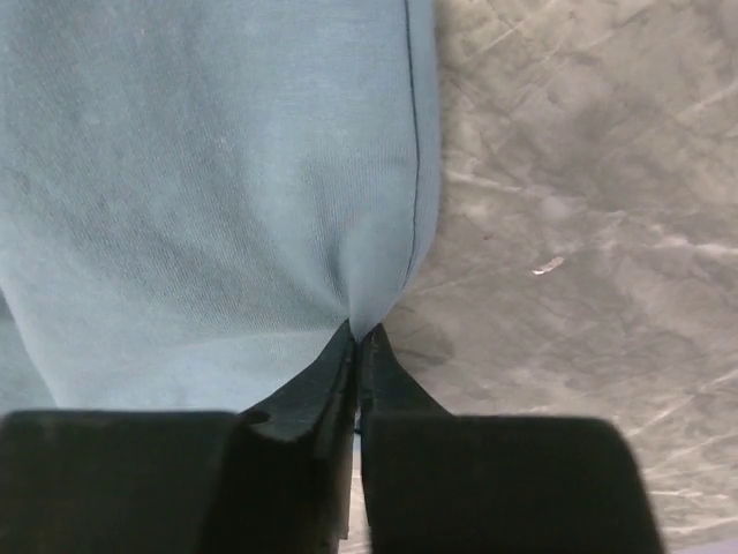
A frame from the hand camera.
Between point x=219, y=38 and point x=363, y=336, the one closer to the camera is point x=219, y=38.
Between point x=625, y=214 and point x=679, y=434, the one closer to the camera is point x=625, y=214.
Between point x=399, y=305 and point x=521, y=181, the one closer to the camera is point x=521, y=181.
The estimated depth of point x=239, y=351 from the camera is 159 mm.
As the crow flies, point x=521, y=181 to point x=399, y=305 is 53 mm.
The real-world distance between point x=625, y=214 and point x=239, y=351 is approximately 128 mm.
